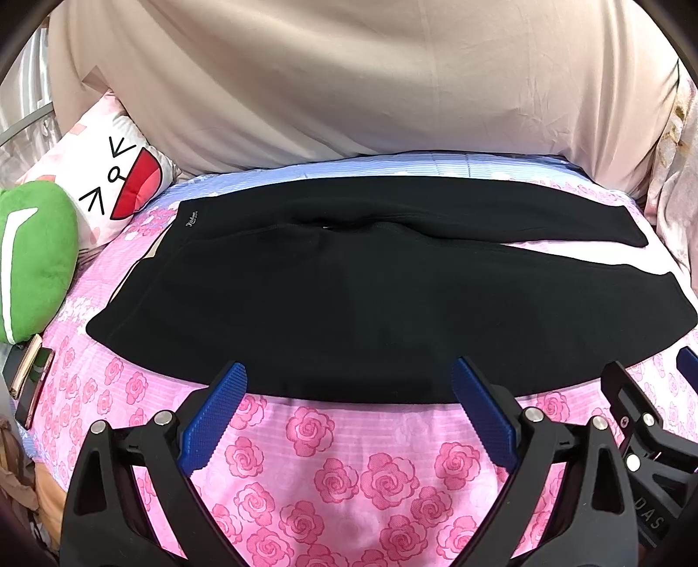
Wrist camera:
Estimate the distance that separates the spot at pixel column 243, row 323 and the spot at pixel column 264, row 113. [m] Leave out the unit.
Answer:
0.408
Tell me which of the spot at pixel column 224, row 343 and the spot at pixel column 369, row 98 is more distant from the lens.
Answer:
spot at pixel column 369, row 98
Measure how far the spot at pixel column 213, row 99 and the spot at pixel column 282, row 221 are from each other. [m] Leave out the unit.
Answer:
0.342
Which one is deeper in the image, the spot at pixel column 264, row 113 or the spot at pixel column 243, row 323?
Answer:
spot at pixel column 264, row 113
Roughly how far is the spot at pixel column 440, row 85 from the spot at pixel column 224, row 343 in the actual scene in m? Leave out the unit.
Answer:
0.458
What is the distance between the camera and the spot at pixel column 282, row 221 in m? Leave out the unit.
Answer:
0.319
